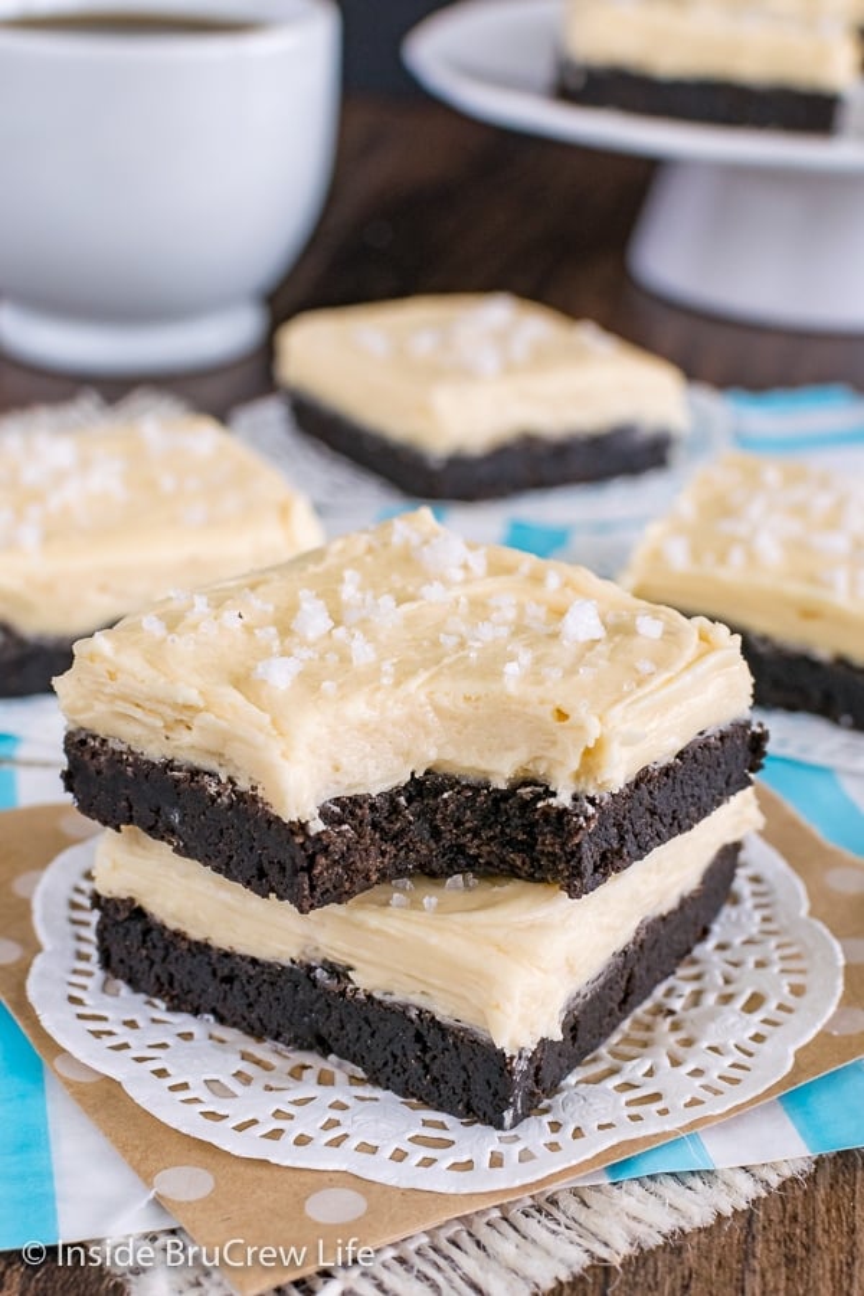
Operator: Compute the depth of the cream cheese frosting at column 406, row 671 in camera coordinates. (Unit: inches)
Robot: roughly 13.0 inches
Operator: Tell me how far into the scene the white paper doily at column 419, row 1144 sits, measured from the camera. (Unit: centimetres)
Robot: roughly 31.8 centimetres
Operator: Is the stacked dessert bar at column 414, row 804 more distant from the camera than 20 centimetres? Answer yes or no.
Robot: yes
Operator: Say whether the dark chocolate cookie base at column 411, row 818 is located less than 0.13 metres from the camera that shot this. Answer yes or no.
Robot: no
